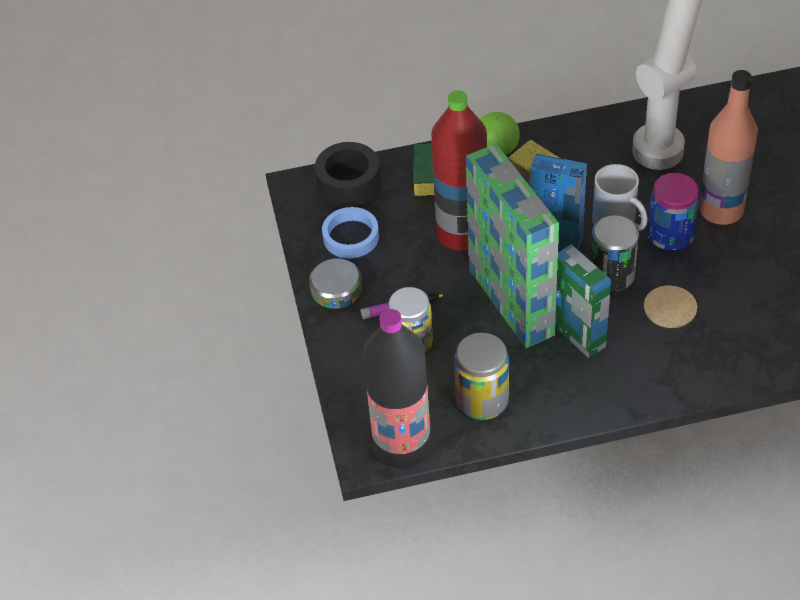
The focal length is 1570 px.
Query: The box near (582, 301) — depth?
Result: 2.40 m
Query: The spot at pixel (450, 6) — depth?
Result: 4.02 m
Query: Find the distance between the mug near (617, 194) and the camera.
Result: 2.57 m
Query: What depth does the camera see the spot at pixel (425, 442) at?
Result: 2.35 m
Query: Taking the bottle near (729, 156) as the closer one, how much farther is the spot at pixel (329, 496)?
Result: 0.59 m
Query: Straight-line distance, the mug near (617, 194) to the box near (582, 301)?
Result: 0.25 m
